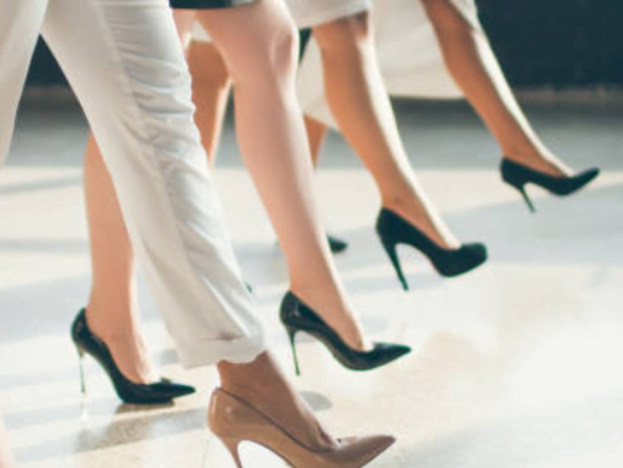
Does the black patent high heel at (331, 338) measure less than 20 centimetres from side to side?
yes
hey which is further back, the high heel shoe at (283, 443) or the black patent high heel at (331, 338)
the black patent high heel
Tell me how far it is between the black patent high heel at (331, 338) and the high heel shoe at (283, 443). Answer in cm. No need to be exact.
46 centimetres
